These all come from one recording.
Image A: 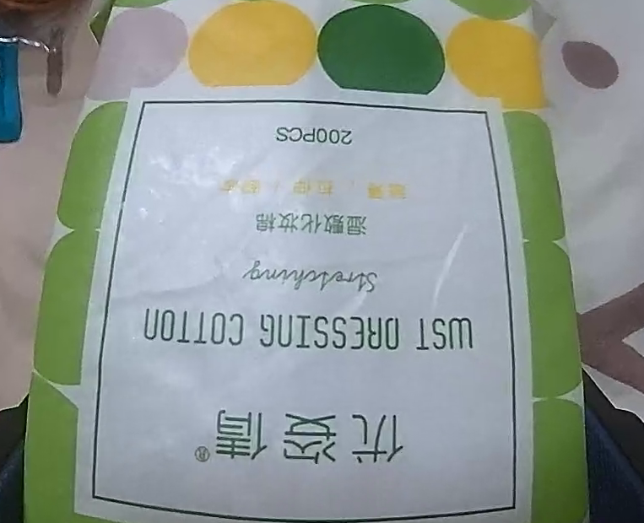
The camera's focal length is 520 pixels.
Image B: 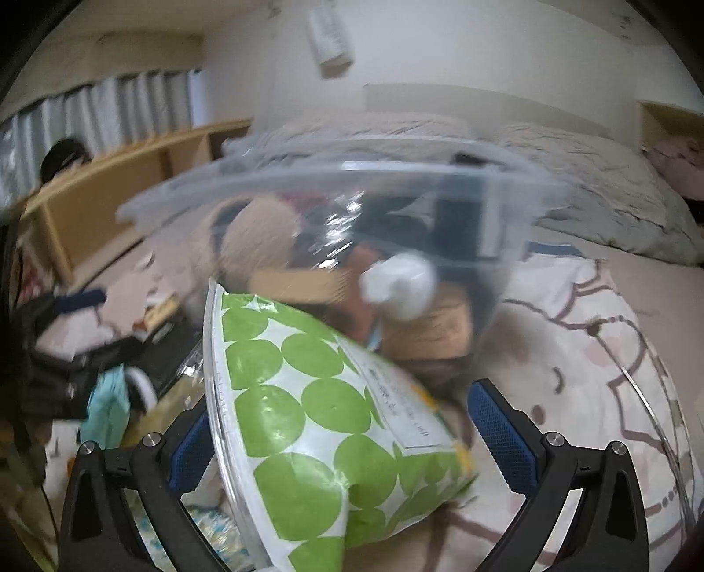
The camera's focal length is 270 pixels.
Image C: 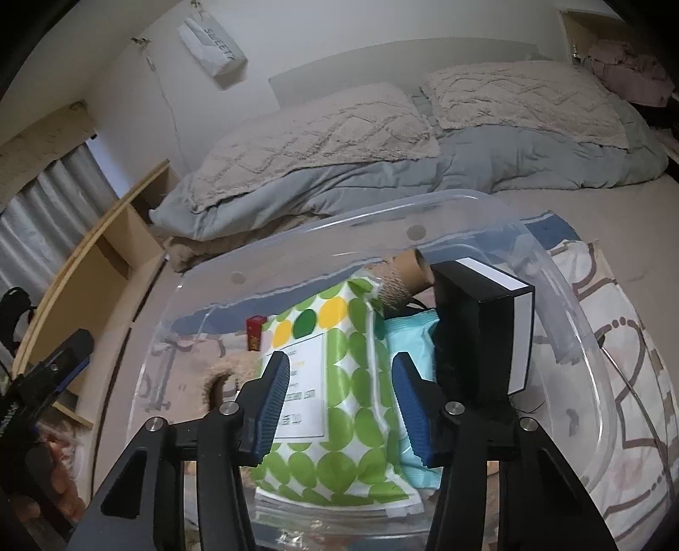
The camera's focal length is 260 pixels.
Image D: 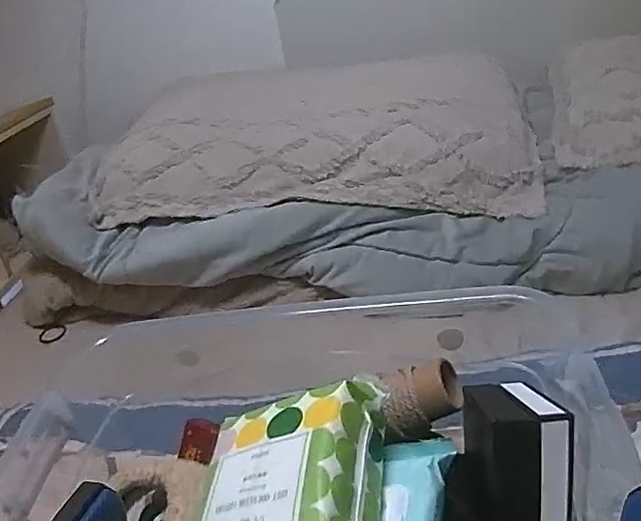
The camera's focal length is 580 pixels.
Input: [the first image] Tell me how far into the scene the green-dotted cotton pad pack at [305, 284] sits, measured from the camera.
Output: Roughly 8.5 cm.
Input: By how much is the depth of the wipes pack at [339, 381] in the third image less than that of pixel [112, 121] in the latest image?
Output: 110.5 cm.
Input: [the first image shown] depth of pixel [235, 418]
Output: Roughly 7.8 cm.
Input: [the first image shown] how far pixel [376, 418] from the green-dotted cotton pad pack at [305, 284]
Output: Roughly 2.5 cm.
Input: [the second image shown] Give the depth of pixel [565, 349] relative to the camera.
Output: Roughly 24.8 cm.
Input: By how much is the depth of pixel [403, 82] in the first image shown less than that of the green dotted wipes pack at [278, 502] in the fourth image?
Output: 19.6 cm.
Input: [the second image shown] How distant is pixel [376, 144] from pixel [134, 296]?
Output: Roughly 50.1 cm.
